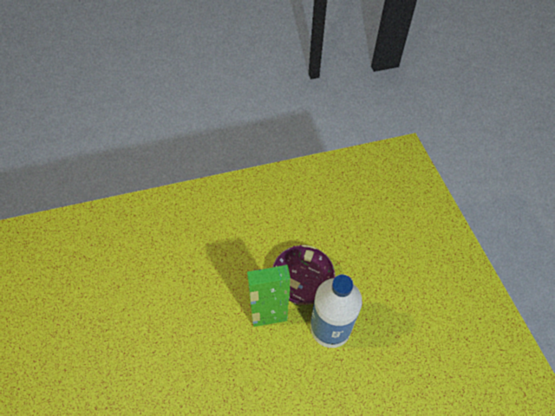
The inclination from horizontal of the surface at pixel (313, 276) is 0 degrees.
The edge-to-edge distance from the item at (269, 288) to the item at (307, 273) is 0.6cm.
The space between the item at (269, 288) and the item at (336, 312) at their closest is 4.0cm.
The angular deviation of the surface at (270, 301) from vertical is 0 degrees.
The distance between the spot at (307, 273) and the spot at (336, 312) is 18.8cm.
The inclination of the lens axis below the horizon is 56 degrees.
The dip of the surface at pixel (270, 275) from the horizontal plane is 0 degrees.
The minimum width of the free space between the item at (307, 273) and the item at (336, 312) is 0.7cm.
